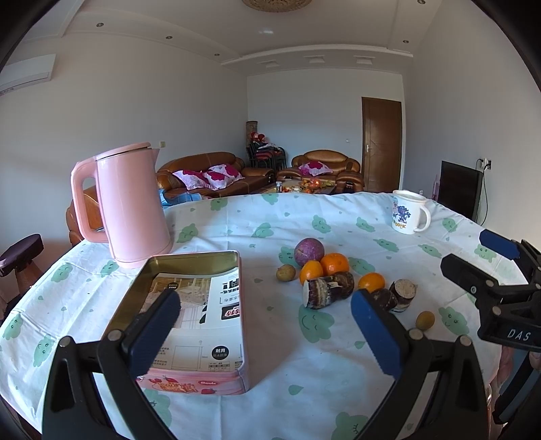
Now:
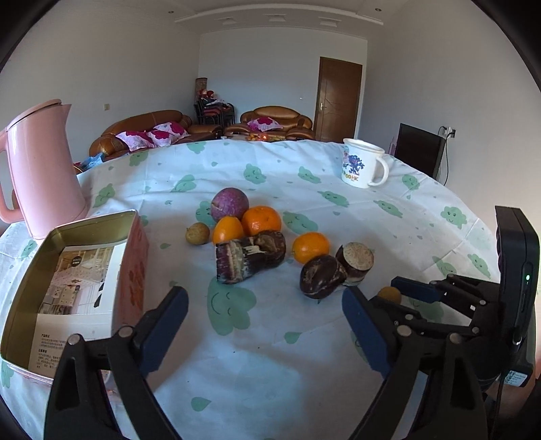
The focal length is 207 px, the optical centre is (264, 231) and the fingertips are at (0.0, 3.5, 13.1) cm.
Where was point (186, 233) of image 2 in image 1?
[277, 271]
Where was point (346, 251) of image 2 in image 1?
[396, 285]
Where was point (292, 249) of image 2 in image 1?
[358, 285]
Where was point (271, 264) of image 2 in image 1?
[343, 296]
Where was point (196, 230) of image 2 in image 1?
[286, 270]
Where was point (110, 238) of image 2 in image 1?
[206, 270]
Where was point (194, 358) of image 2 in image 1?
[290, 359]
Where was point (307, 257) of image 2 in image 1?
[369, 290]
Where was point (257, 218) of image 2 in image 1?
[332, 262]
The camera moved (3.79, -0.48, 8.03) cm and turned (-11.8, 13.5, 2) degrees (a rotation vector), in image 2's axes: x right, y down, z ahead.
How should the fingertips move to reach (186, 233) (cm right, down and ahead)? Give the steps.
Same point in image 1: (277, 271)
Lens distortion: too large to triangulate
Depth by eye ≈ 23.0 cm
Right of the camera ≈ -9.1 cm
Down from the camera ≈ 0.1 cm
From the fingertips = (right, down, depth) - fingertips = (-9.1, 0.1, 23.0) - (0.0, 3.5, 13.1) = (-9.1, -3.4, 9.9) cm
Would closing now pinch that exact spot? no
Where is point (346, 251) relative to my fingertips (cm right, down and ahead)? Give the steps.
Same point in image 1: (396, 285)
Lens distortion: too large to triangulate
Depth by eye ≈ 19.0 cm
Right of the camera ≈ 7.9 cm
Down from the camera ≈ 1.9 cm
From the fingertips = (right, down, depth) - fingertips = (7.9, 1.9, 19.0) - (0.0, 3.5, 13.1) = (7.9, -1.6, 5.9) cm
Would closing now pinch that exact spot? no
